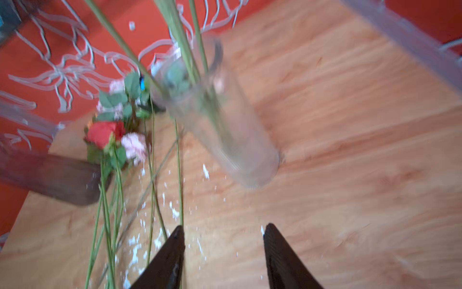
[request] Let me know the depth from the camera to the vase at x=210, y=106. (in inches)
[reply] Roughly 5.0 inches
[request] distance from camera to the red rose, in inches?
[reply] Roughly 14.1 inches
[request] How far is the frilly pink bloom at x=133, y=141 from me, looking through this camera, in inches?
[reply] Roughly 14.8 inches
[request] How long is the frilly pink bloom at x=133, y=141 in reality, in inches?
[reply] Roughly 2.7 inches
